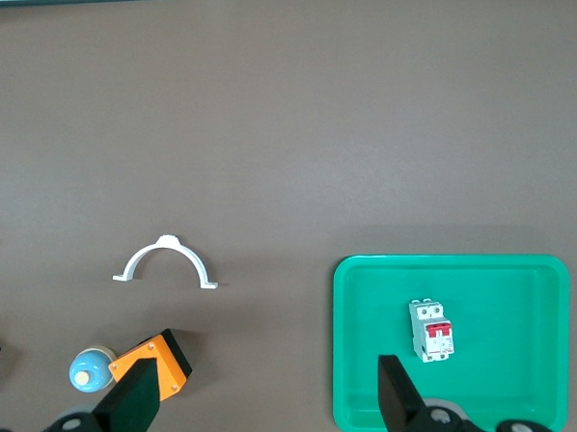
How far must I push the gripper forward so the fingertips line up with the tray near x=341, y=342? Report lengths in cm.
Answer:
around 34.7 centimetres
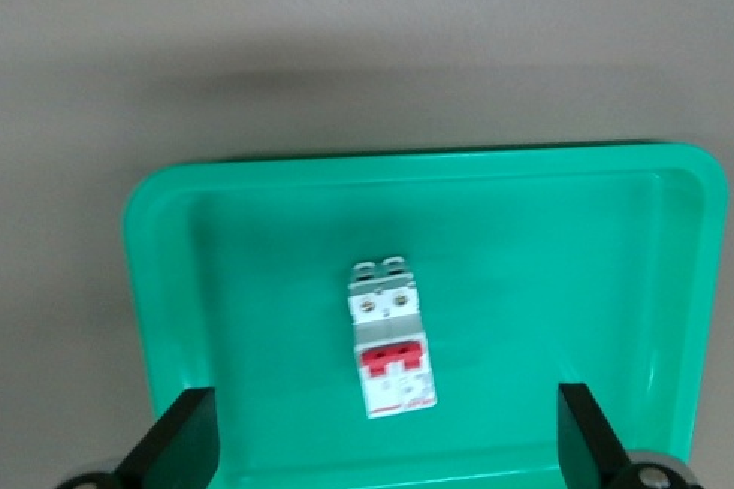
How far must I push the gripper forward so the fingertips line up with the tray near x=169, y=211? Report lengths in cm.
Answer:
around 14.5 centimetres
